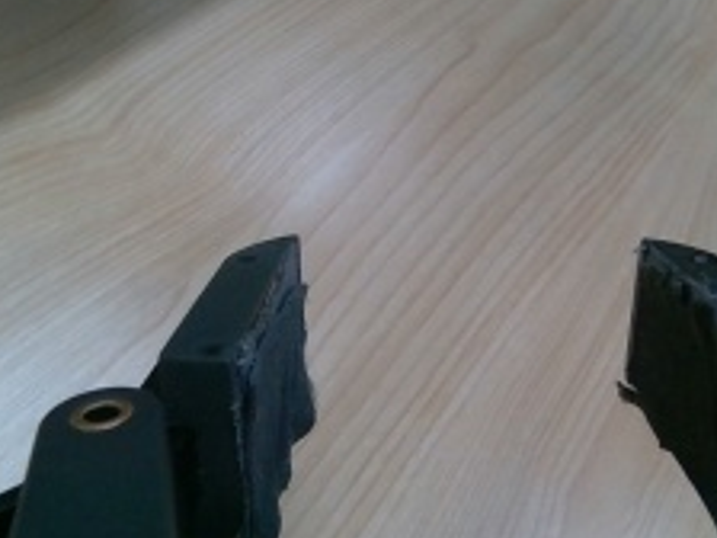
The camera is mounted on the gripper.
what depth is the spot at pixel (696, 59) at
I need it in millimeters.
328
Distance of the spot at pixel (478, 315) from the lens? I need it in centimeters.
21.5
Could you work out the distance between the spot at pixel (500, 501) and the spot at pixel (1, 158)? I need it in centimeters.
16.1
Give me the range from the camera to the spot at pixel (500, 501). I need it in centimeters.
19.0
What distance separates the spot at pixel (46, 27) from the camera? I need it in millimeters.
208
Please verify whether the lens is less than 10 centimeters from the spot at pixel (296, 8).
No
